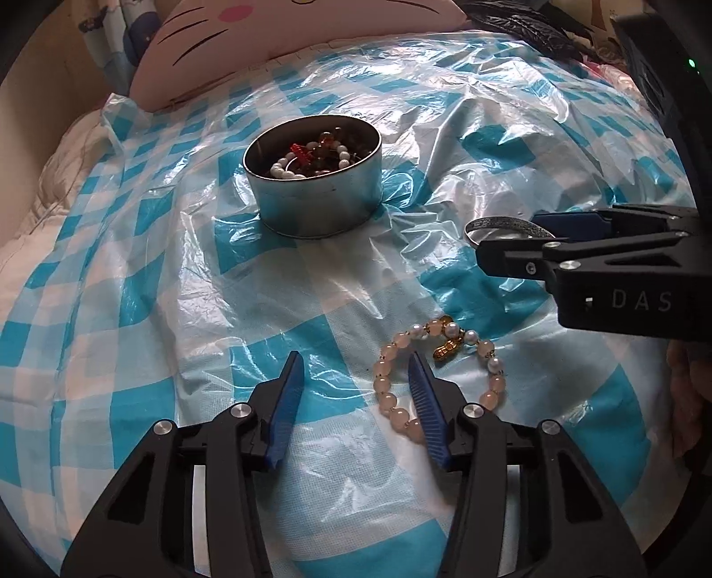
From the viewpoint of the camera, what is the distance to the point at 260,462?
0.208 ft

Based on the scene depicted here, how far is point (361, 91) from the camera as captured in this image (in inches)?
12.40

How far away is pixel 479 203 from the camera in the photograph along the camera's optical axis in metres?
0.175

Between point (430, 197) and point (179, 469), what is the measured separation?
0.684ft

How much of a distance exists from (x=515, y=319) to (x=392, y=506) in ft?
0.330

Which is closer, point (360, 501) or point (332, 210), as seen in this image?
point (360, 501)

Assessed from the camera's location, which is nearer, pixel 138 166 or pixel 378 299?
pixel 378 299

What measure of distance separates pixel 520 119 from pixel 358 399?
288 mm

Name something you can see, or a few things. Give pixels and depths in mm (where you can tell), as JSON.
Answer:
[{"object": "round metal tin", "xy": [321, 208], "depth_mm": 163}, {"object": "pink bead bracelet", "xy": [445, 331]}]

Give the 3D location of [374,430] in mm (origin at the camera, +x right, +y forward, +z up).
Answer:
(9, 99, -56)

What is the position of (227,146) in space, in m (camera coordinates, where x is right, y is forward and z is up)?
(-0.147, 0.266, 0.167)

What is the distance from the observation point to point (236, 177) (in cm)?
22.3

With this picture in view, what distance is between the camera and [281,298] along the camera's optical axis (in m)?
0.151

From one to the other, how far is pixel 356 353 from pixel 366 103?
294 millimetres

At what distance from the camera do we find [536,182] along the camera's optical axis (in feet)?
0.591

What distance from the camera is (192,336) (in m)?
0.133

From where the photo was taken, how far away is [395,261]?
0.158 m

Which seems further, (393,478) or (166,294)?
(166,294)
